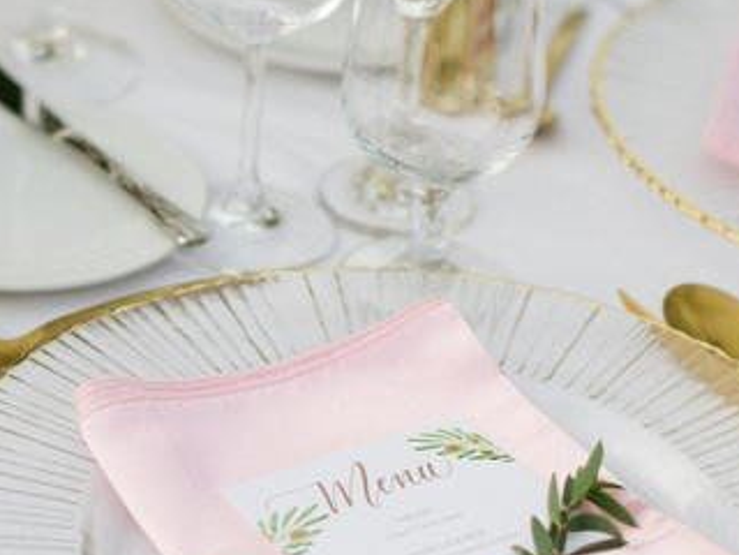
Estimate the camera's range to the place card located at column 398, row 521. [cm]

109.6 cm

